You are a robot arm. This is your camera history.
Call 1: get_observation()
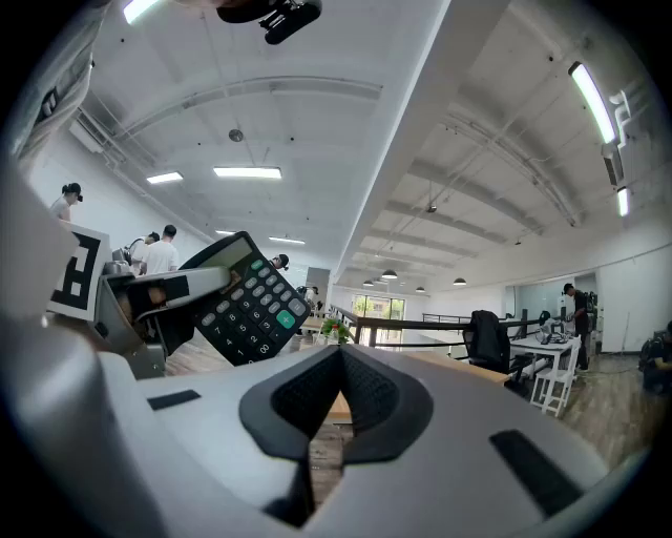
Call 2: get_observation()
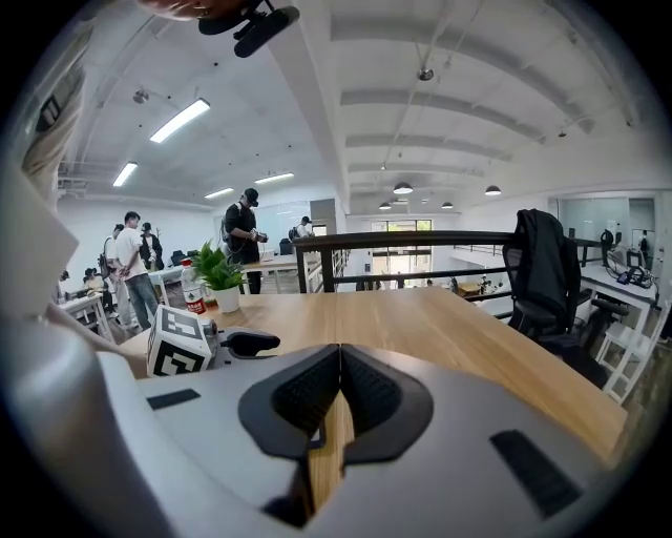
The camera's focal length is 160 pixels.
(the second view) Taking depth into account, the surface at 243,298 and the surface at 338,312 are 0.49 meters apart.
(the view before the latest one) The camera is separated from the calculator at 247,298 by 0.18 meters.
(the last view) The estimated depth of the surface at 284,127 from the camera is 2.94 meters.
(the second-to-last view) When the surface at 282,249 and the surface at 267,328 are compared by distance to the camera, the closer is the surface at 267,328.
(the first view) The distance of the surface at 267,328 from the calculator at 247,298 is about 0.04 meters.
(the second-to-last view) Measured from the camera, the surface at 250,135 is 2.19 meters away.
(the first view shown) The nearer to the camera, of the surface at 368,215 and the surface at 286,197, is the surface at 368,215.
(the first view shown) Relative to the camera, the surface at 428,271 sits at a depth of 7.66 meters.
